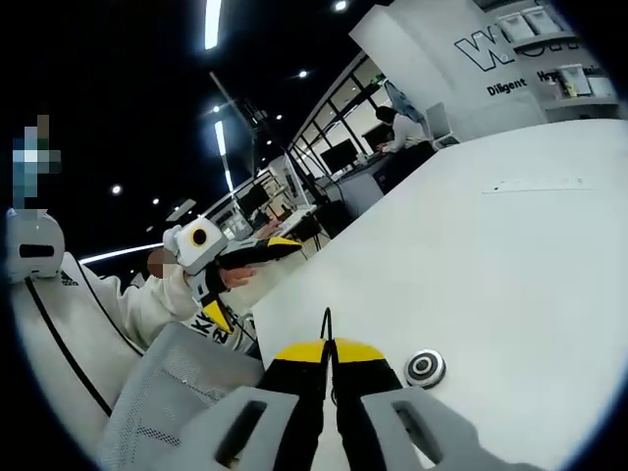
Input: What distance separates the wheel @ 425,366 from the camera?
Output: roughly 155 mm
Input: Estimate how far from the lens the spot at pixel 226,209 is.
Output: roughly 5162 mm
Input: Estimate how far the wheel @ 425,366 lies from the spot at pixel 314,130 in the physical scene.
Output: roughly 5451 mm
Input: What distance is the spot at pixel 337,278 from the camera at?
Output: roughly 464 mm
Input: Distance, the spot at pixel 226,209 to the spot at pixel 337,278?
Output: roughly 5504 mm
Input: Say which is more distant from the camera: the spot at pixel 428,196 or the spot at pixel 422,233.
Output: the spot at pixel 428,196
Input: Which lies at the greater depth: the spot at pixel 172,233 or the spot at pixel 414,351?
Output: the spot at pixel 172,233
Input: Depth to the spot at pixel 314,130, please.
Output: roughly 4737 mm
